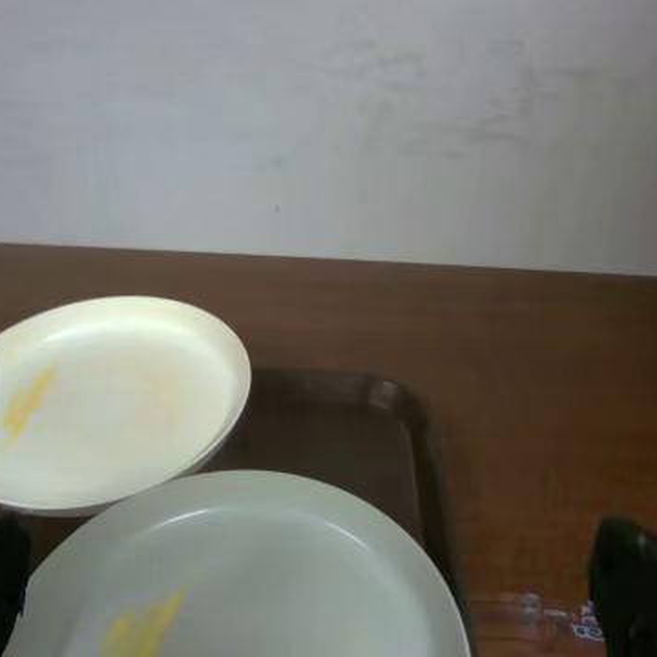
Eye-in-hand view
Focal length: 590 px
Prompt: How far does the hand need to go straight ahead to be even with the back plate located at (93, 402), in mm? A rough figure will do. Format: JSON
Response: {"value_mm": 255}

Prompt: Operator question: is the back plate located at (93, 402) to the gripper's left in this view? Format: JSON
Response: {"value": true}

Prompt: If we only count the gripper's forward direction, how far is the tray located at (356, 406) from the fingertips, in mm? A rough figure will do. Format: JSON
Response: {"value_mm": 272}

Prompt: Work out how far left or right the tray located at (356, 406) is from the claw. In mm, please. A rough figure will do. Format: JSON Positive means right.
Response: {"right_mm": 33}

